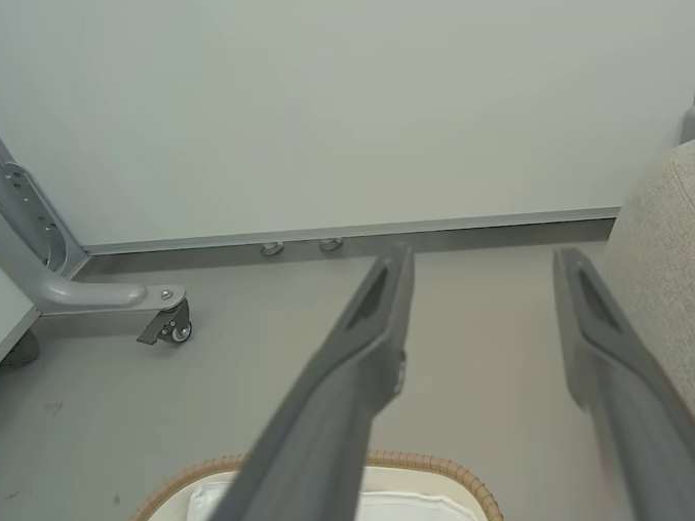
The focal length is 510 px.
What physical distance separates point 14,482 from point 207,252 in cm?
41.7

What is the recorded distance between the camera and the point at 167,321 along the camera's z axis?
77.5cm

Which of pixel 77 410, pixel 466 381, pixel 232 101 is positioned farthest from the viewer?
pixel 77 410

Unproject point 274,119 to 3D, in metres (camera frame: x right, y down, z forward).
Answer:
(-0.095, -0.189, 0.700)

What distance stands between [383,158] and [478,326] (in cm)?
26.9

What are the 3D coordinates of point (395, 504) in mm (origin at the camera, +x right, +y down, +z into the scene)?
(42, 203, 435)

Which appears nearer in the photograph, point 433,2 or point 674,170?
point 674,170

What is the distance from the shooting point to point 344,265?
2.803 ft

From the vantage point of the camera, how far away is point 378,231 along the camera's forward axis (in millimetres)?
794

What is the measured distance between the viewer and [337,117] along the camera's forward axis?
2.226 ft

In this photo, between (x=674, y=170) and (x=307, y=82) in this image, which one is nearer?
(x=674, y=170)

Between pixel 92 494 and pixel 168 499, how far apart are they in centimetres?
26.6

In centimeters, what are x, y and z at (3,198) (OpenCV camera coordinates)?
(-47.9, -9.1, 81.6)

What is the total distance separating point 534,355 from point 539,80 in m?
0.351

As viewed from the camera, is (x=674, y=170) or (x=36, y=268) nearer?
(x=674, y=170)

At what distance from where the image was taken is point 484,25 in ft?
1.822

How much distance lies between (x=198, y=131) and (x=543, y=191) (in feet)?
1.602

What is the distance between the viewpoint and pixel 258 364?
740mm

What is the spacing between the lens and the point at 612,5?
0.506 meters

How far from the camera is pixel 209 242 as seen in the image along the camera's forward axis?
0.873 meters

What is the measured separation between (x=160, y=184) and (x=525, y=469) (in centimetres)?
63.5

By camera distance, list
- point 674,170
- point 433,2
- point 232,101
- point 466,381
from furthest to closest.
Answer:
point 232,101, point 466,381, point 433,2, point 674,170

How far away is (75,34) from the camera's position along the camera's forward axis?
0.673m
